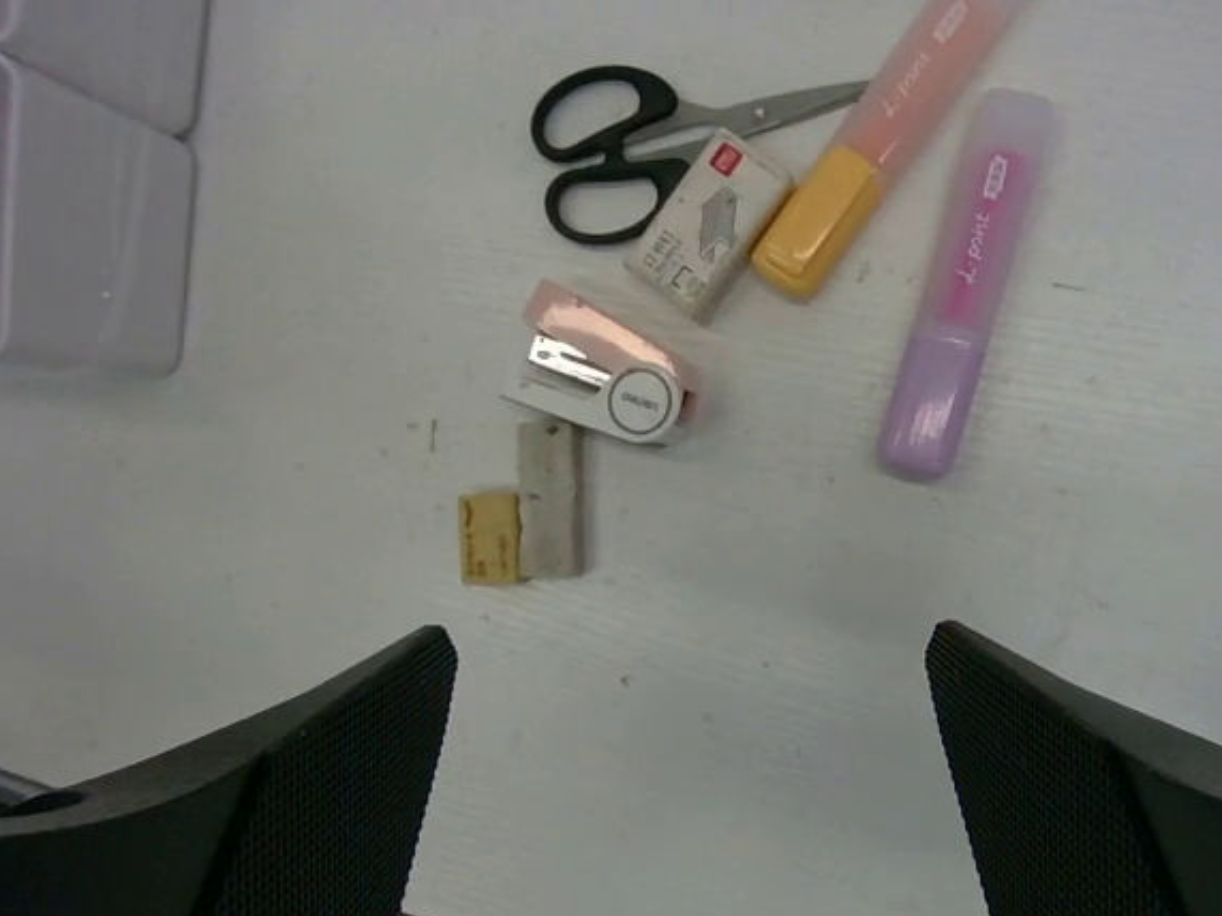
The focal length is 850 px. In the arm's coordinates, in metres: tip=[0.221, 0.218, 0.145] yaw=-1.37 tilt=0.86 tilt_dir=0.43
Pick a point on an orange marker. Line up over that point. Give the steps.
Orange marker: pixel (944, 48)
Spot straight below the gripper: (797, 561)
Gap right in the image ≈ 0.045 m
Gap up in the image ≈ 0.157 m
Image right, in the arm's axes = (cos(yaw), sin(yaw)) = (cos(-1.37), sin(-1.37)) = (0.199, -0.980)
Image up, in the arm's axes = (-sin(yaw), cos(yaw)) = (0.980, 0.199)
Move = gap right × image right + gap up × image up = 0.045 × (0.199, -0.980) + 0.157 × (0.980, 0.199) = (0.163, -0.013) m
Target = tip + move = (0.221, 0.218) + (0.163, -0.013) = (0.384, 0.205) m
Distance to move = √(0.163² + (-0.013)²) = 0.164 m
Already lined up (within 0.02 m)? 0.164 ≥ 0.02, so no
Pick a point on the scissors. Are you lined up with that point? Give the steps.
Scissors: pixel (664, 116)
Spot straight below the gripper: (797, 561)
Gap right in the image ≈ -0.044 m
Gap up in the image ≈ 0.148 m
Image right, in the arm's axes = (cos(yaw), sin(yaw)) = (cos(-1.37), sin(-1.37)) = (0.199, -0.980)
Image up, in the arm's axes = (-sin(yaw), cos(yaw)) = (0.980, 0.199)
Move = gap right × image right + gap up × image up = -0.044 × (0.199, -0.980) + 0.148 × (0.980, 0.199) = (0.136, 0.073) m
Target = tip + move = (0.221, 0.218) + (0.136, 0.073) = (0.357, 0.291) m
Distance to move = √(0.136² + 0.073²) = 0.154 m
Lined up (within 0.02 m)? 0.154 ≥ 0.02, so no
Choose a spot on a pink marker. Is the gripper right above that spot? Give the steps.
Pink marker: pixel (1011, 129)
Spot straight below the gripper: (797, 561)
Gap right in the image ≈ 0.065 m
Gap up in the image ≈ 0.135 m
Image right, in the arm's axes = (cos(yaw), sin(yaw)) = (cos(-1.37), sin(-1.37)) = (0.199, -0.980)
Image up, in the arm's axes = (-sin(yaw), cos(yaw)) = (0.980, 0.199)
Move = gap right × image right + gap up × image up = 0.065 × (0.199, -0.980) + 0.135 × (0.980, 0.199) = (0.145, -0.037) m
Target = tip + move = (0.221, 0.218) + (0.145, -0.037) = (0.366, 0.181) m
Distance to move = √(0.145² + (-0.037)²) = 0.150 m
Lined up (within 0.02 m)? 0.150 ≥ 0.02, so no
